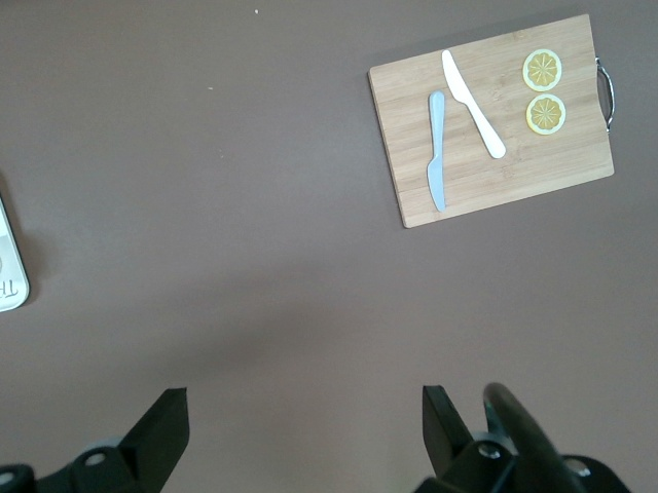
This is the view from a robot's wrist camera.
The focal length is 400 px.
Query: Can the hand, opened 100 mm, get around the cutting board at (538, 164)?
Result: No.
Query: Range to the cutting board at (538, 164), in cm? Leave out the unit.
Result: 60
